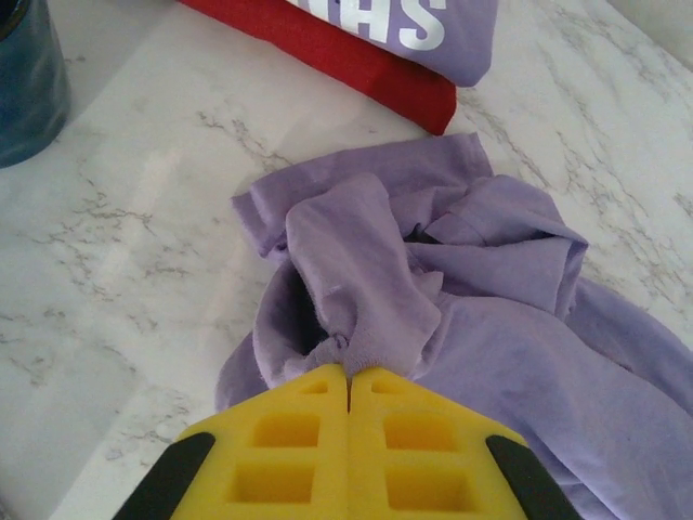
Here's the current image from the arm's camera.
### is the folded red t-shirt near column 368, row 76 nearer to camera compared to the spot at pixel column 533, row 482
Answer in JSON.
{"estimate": false}

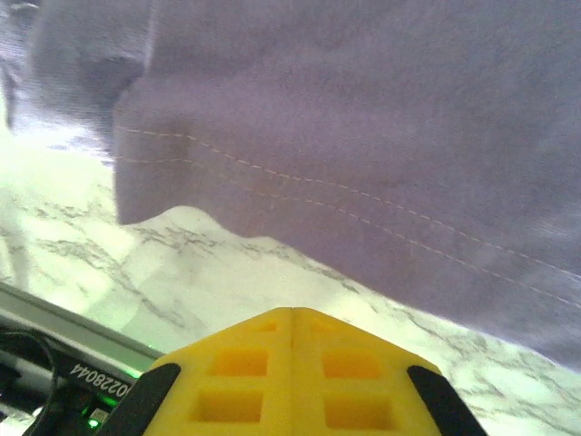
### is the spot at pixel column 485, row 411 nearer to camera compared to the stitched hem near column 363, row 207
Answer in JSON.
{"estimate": false}

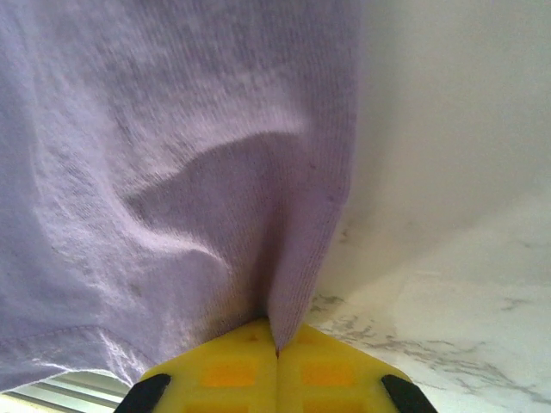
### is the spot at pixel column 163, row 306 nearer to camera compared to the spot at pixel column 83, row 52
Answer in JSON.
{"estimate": false}

